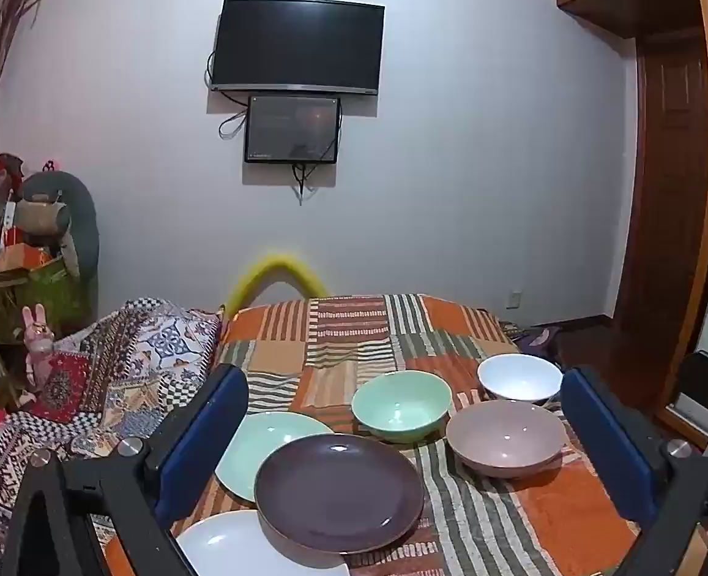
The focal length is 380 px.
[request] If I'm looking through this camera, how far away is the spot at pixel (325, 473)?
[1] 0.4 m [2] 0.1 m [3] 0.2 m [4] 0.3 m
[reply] [1] 0.4 m
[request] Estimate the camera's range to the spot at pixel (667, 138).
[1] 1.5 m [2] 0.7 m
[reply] [1] 1.5 m
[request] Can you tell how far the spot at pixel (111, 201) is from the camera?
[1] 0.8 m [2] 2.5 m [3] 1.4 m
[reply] [3] 1.4 m
